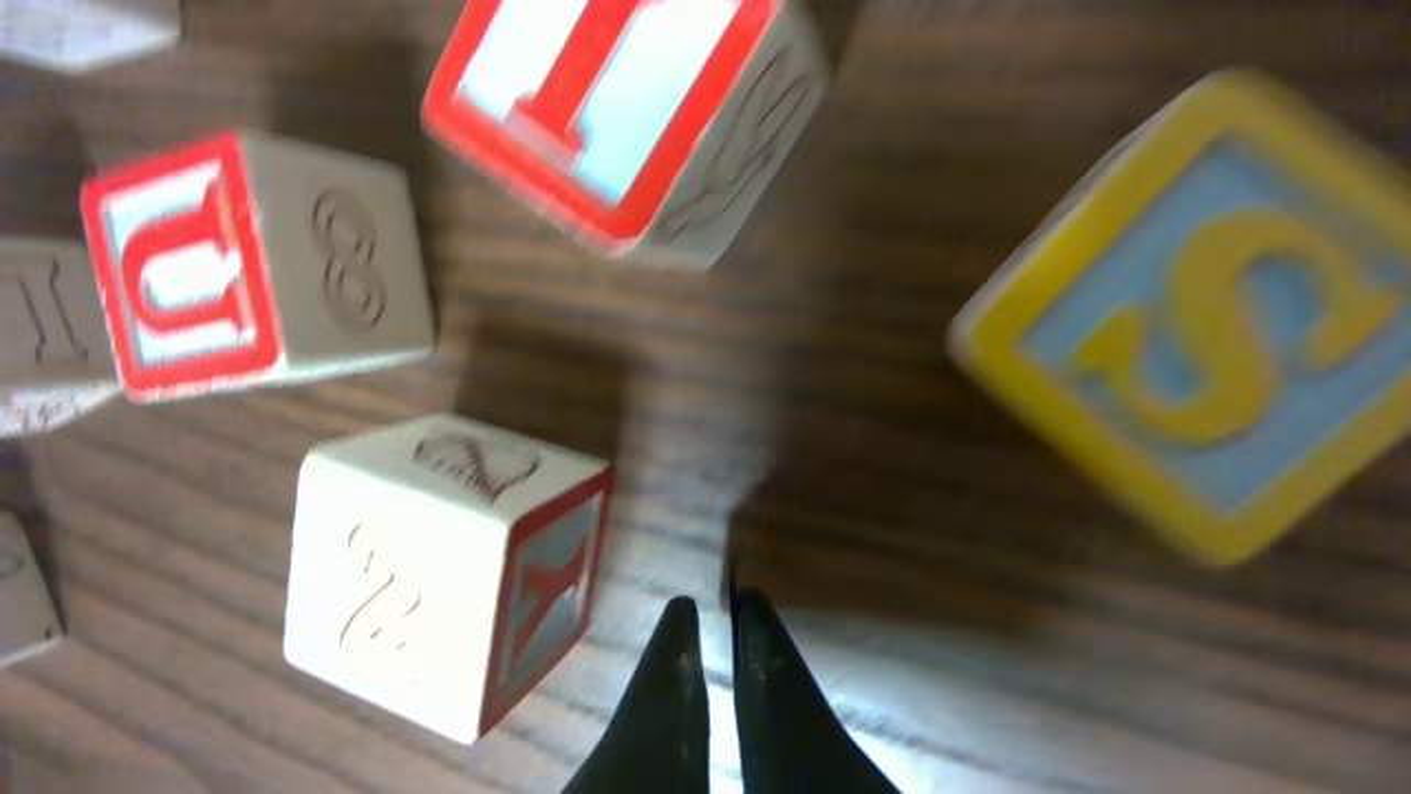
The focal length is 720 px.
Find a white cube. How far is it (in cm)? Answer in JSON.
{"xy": [252, 230], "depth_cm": 8.7}
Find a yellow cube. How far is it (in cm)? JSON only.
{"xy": [1182, 331], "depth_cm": 5.8}
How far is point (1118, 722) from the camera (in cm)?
9.1
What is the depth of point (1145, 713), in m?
0.090
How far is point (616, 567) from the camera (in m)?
0.111
